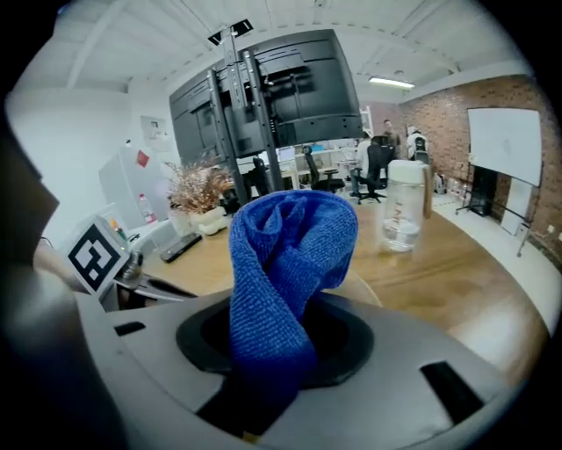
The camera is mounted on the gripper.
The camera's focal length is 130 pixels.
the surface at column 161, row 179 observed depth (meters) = 1.178
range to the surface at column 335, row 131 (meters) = 0.504
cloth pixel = column 285, row 256
